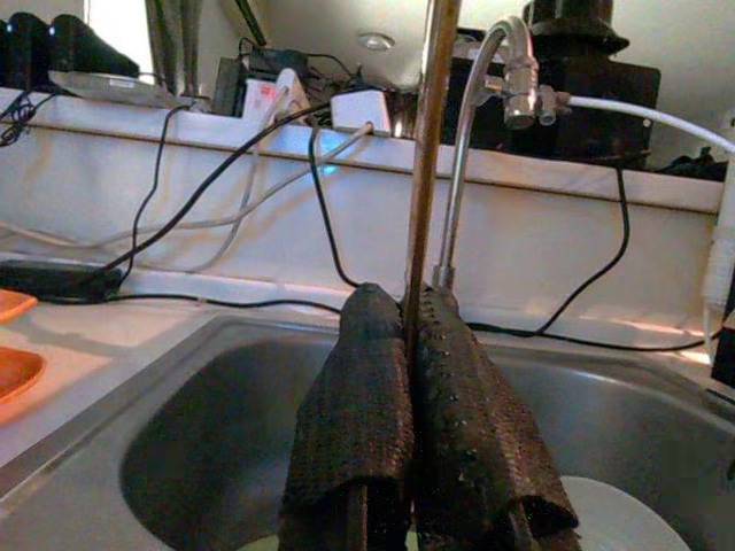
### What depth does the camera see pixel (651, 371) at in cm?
52.6 centimetres

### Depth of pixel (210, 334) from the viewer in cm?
46.3 centimetres

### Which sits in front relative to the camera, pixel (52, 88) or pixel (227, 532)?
pixel (227, 532)

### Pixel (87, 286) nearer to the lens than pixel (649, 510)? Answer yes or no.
no

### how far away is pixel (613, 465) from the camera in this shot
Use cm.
47.3 centimetres

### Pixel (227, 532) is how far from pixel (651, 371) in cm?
48.2 centimetres

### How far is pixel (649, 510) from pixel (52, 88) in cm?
77.8 centimetres

